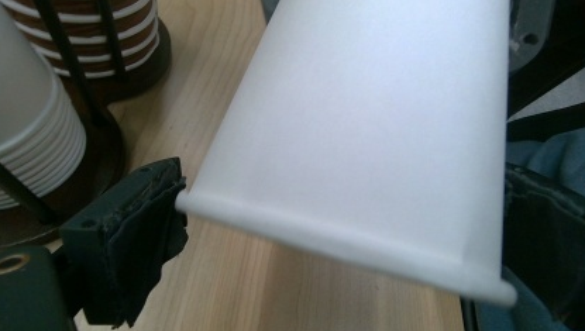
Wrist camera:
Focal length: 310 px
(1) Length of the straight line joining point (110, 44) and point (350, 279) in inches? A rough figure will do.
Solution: 8
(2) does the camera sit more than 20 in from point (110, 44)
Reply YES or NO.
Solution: NO
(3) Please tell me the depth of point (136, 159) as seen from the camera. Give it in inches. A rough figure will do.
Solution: 8
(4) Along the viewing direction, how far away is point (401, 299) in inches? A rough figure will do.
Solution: 8
